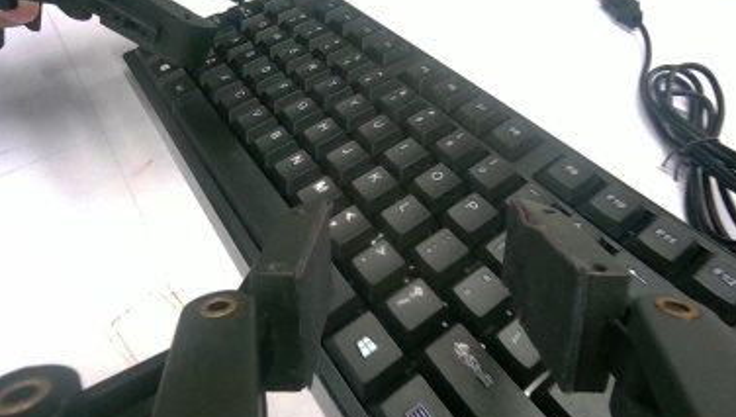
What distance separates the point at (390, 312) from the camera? 130 millimeters
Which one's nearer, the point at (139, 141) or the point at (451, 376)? the point at (451, 376)
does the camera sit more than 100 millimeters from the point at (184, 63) yes
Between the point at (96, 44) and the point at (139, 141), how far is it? 115 millimeters
